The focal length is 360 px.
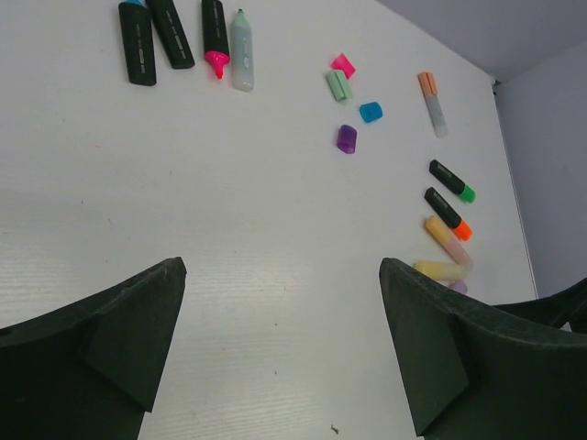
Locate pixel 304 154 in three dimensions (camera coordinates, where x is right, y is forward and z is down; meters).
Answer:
(0.010, 0.427, -0.084)

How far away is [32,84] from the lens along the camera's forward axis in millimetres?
278

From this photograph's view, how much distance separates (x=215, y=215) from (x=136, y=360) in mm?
244

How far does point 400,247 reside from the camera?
1.598 feet

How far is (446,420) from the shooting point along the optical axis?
0.09 meters

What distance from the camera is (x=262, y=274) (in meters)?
0.36

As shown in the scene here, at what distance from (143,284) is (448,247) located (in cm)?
50.8

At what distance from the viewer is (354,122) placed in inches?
19.42

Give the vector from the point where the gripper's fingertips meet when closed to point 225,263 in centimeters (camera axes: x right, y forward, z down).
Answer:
(-6.1, 18.7, 2.0)

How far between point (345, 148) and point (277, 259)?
0.18 metres

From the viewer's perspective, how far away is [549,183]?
74.8 cm

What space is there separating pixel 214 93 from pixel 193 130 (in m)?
0.05

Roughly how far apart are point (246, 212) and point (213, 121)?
9.9cm

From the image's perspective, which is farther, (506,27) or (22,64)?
(506,27)

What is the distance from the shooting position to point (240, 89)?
15.44 inches

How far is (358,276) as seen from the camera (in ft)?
1.41

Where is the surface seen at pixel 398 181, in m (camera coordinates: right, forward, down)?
(0.148, 0.519, -0.063)

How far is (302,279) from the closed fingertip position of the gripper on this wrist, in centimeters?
23.7

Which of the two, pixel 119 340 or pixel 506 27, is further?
pixel 506 27

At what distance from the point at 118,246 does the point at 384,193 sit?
34.2 centimetres

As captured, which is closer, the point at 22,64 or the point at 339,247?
the point at 22,64

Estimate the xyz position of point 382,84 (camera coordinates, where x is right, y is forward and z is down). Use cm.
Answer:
(13.3, 55.3, -21.7)

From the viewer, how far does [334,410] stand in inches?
14.43

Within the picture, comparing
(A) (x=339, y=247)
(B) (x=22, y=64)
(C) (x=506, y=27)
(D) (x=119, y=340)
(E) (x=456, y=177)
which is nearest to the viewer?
(D) (x=119, y=340)

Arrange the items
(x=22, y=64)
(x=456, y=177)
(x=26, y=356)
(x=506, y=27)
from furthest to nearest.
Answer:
(x=506, y=27), (x=456, y=177), (x=22, y=64), (x=26, y=356)

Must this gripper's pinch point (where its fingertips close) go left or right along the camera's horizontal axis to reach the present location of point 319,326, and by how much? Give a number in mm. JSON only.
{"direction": "right", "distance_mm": 31}

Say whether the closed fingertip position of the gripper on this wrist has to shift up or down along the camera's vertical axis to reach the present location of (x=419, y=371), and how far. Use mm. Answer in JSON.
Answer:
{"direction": "down", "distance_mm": 26}
